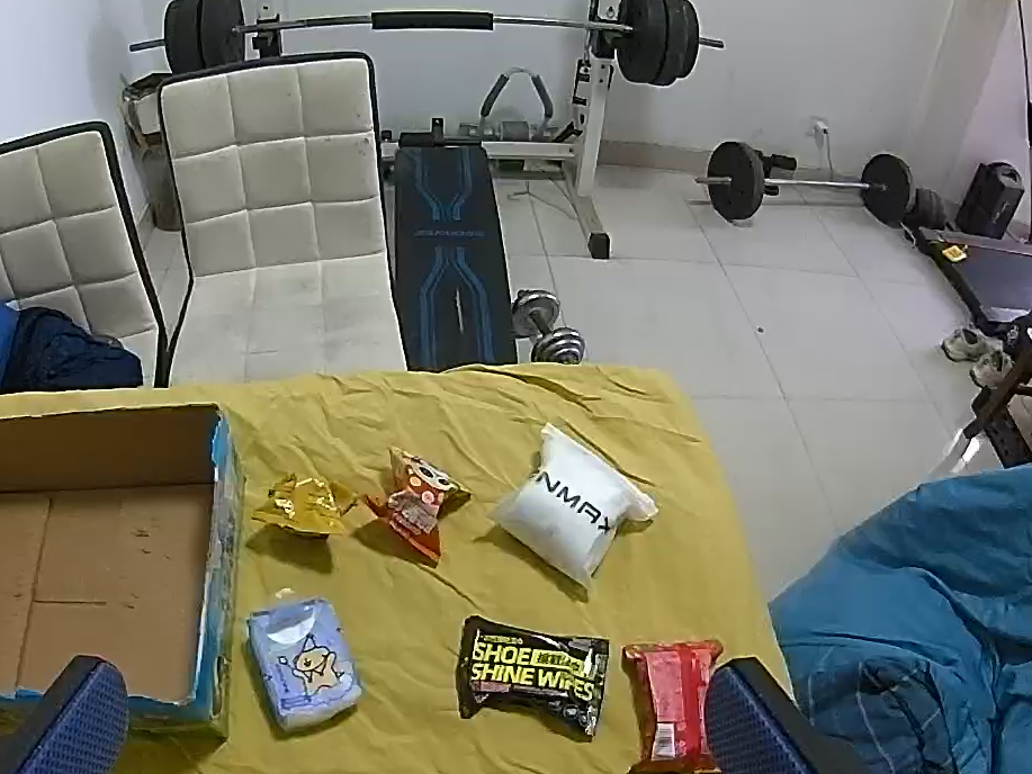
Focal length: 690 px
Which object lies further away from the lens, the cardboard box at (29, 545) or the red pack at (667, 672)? The cardboard box
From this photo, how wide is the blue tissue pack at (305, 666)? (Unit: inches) 2.8 inches
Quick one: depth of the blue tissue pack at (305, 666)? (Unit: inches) 20.7 inches
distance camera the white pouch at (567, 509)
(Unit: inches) 23.0 inches
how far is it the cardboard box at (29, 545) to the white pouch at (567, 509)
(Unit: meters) 0.508 meters
